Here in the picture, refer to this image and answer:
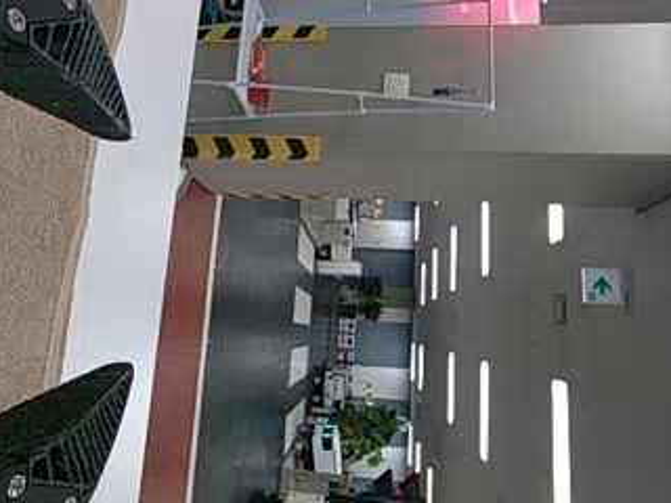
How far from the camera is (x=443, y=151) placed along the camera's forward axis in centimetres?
218.6

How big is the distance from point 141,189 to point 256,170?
2.043 meters

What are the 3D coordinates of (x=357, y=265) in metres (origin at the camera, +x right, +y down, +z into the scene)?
(0.431, 0.278, 9.337)

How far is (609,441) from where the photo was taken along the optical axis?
305.5 cm

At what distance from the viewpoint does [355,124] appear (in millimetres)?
2242

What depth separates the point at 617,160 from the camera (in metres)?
2.175

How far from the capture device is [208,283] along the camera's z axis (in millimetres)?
3083

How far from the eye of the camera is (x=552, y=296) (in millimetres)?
4092

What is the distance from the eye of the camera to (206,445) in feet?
10.689

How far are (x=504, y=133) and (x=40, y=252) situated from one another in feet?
7.108

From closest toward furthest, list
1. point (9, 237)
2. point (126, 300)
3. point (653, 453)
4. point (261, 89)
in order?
point (9, 237) < point (126, 300) < point (261, 89) < point (653, 453)

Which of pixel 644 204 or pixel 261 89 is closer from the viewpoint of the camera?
pixel 261 89

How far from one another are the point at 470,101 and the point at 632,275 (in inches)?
64.28

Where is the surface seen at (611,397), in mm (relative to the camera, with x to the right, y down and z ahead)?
(1801, 956, 3066)

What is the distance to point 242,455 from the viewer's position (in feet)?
13.777

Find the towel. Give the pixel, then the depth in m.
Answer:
(7, 252), 0.310 m

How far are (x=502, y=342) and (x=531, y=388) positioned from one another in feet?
3.620

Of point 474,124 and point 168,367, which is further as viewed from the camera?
point 168,367
